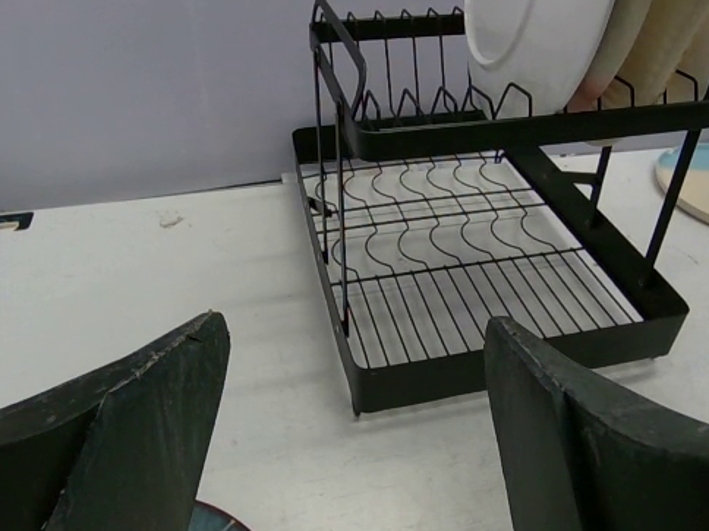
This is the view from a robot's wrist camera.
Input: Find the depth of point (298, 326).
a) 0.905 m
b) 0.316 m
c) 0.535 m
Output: c)
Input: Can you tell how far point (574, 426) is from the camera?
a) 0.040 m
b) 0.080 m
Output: b)
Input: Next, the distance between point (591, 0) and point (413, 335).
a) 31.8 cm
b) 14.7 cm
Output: a)
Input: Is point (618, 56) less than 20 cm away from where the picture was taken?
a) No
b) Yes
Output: a)
